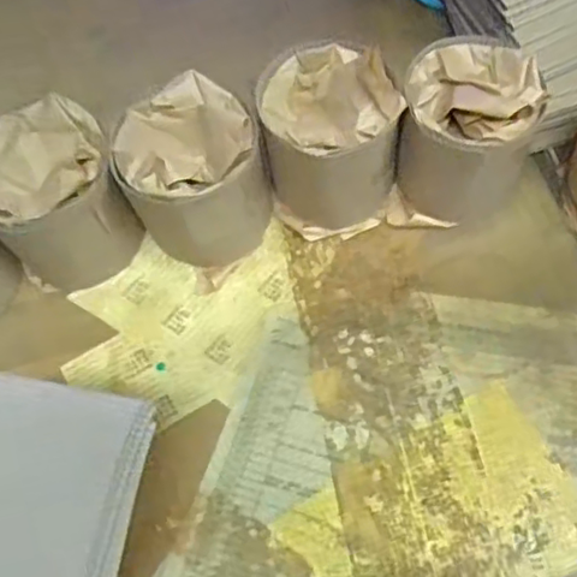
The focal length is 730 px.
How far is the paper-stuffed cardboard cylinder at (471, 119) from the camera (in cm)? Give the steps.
Opposite edges: (458, 36), (458, 224)
True size ≈ 13.7 cm
Apparent size = 224 - 36 = 188 px
Depth = focal length * true size / apparent size = 730 * 13.7 / 188 = 53.2 cm
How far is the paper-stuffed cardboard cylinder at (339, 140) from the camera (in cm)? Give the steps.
Opposite edges: (330, 39), (330, 236)
True size ≈ 14.3 cm
Apparent size = 236 - 39 = 197 px
Depth = focal length * true size / apparent size = 730 * 14.3 / 197 = 53.0 cm
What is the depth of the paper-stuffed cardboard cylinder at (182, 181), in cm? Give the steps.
Opposite edges: (151, 94), (251, 253)
True size ≈ 13.1 cm
Apparent size = sqrt((251 - 151)^2 + (253 - 94)^2) = 188 px
Depth = focal length * true size / apparent size = 730 * 13.1 / 188 = 50.9 cm
